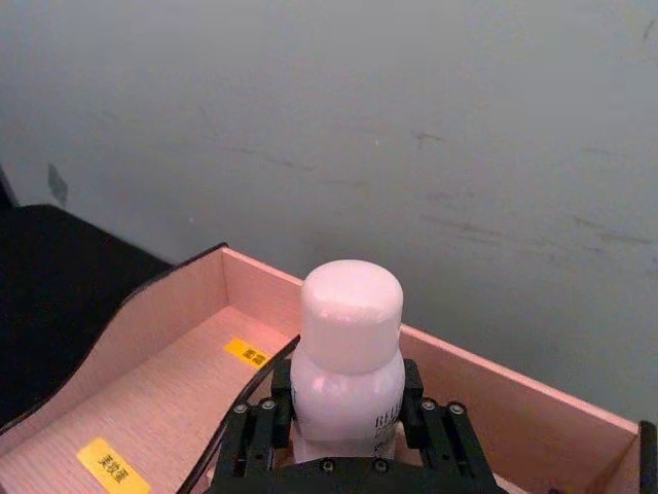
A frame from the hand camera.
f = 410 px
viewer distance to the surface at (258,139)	37 cm
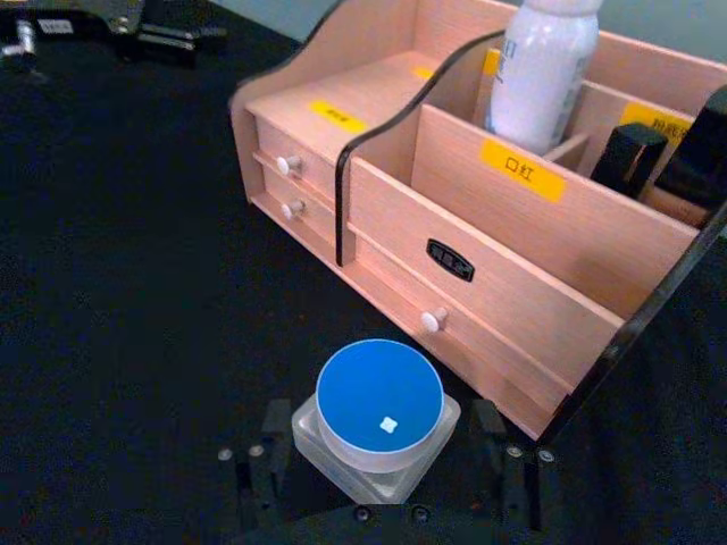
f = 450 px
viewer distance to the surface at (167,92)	51 cm
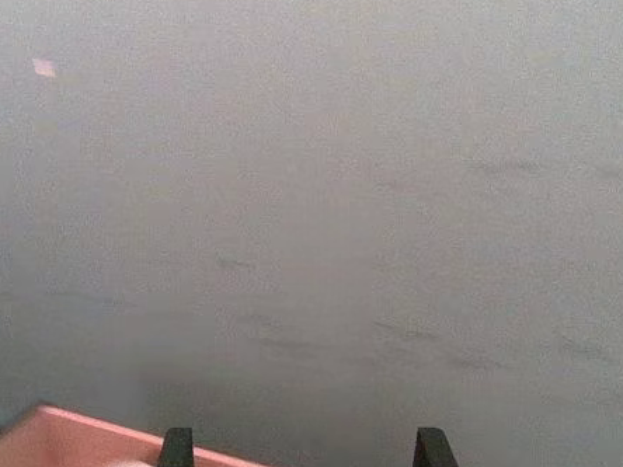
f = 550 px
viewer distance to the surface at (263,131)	34 cm
